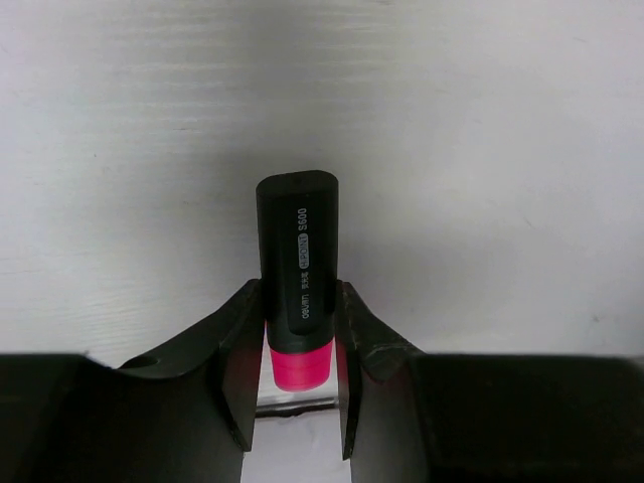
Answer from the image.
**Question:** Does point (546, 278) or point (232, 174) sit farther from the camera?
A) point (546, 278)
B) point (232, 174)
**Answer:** A) point (546, 278)

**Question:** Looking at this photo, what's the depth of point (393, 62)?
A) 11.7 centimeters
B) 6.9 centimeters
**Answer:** A) 11.7 centimeters

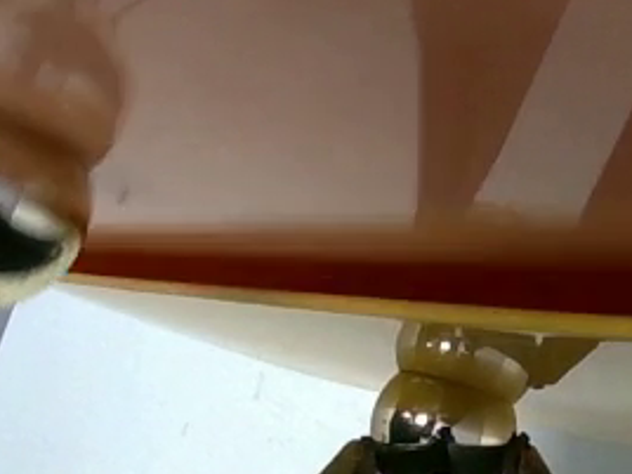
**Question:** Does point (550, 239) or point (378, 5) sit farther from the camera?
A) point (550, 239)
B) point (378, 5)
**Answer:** A) point (550, 239)

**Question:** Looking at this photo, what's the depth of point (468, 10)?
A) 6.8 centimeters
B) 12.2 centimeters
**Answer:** A) 6.8 centimeters

